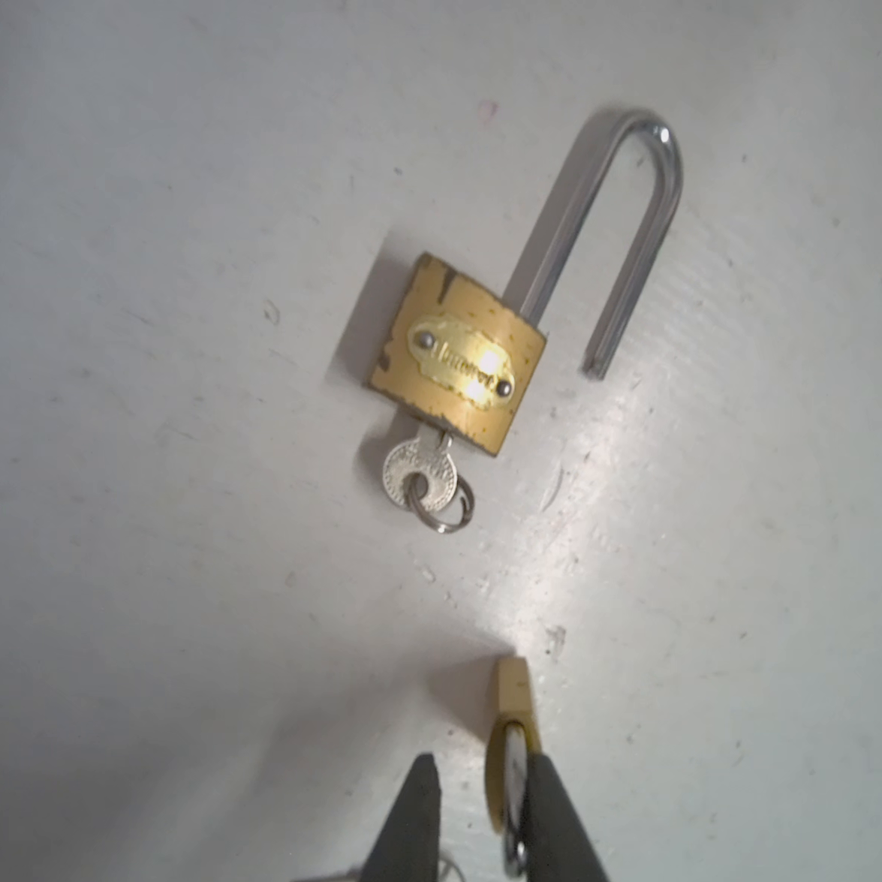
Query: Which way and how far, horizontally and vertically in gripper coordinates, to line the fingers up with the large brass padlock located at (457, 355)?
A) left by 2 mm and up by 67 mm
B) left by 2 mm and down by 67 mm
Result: A) left by 2 mm and up by 67 mm
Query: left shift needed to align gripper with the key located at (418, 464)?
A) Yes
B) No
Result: A) Yes
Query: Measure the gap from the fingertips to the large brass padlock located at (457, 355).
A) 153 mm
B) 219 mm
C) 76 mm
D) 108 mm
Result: C) 76 mm
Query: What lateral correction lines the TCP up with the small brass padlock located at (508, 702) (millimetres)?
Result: Right by 8 mm
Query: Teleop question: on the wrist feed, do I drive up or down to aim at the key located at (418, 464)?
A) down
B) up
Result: B) up
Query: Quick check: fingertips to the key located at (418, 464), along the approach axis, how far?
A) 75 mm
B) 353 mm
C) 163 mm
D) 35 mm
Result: D) 35 mm
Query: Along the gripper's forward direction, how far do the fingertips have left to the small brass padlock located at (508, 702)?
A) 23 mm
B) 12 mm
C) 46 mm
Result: B) 12 mm
